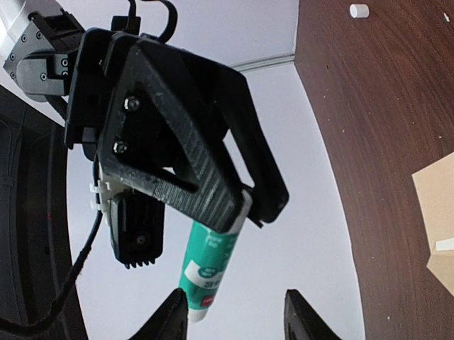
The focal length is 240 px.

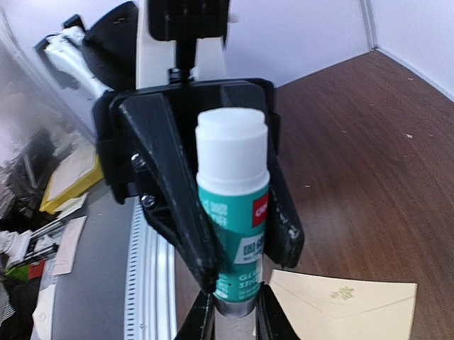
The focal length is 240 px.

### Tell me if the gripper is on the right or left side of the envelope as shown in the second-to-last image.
Left

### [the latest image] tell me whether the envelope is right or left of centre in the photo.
Right

